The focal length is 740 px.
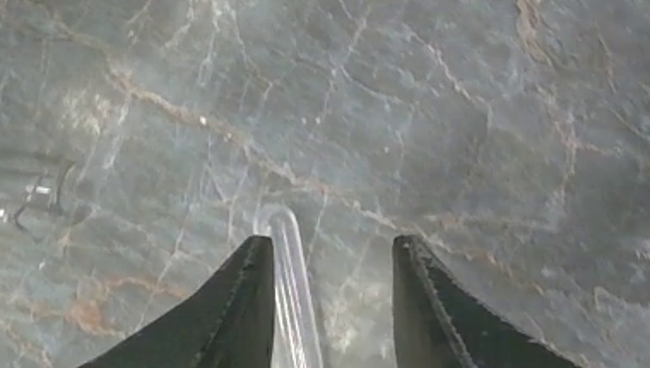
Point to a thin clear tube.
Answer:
[300,343]

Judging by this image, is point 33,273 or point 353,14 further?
point 33,273

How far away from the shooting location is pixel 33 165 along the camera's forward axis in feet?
0.716

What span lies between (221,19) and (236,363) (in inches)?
5.00

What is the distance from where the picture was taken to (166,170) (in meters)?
0.213

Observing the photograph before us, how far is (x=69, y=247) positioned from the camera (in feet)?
0.733

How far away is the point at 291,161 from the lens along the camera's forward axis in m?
0.207

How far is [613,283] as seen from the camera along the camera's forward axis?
20.4 centimetres

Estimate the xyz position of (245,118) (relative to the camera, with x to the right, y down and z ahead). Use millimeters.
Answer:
(-22, -18, 206)

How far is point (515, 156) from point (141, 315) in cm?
12.0

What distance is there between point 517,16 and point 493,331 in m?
0.117

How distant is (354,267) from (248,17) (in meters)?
0.076

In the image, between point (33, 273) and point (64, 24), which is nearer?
point (64, 24)

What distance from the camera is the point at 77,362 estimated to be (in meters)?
0.234

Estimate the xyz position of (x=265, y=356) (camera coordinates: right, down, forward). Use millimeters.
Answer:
(-10, 30, 131)

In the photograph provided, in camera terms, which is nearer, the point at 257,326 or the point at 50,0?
the point at 257,326

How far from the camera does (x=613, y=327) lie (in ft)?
0.679

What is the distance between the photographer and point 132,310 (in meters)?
0.226
